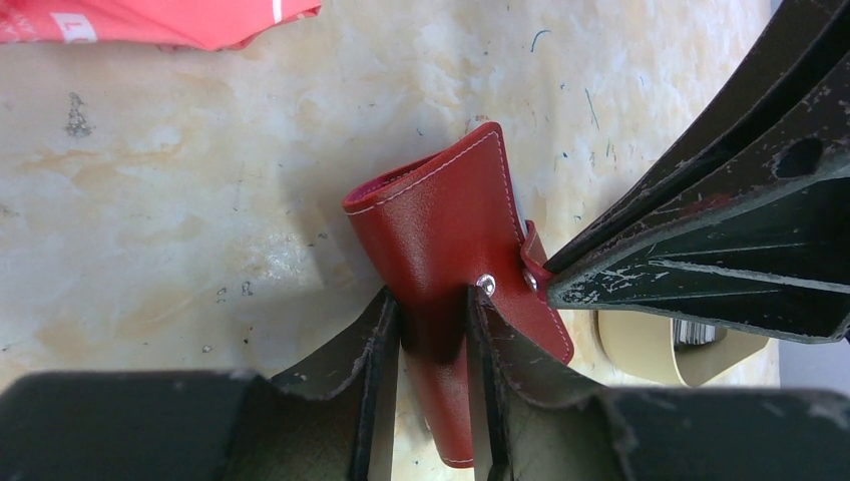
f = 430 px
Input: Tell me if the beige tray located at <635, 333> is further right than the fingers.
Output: Yes.
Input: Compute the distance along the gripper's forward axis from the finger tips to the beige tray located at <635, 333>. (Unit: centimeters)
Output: 2.4
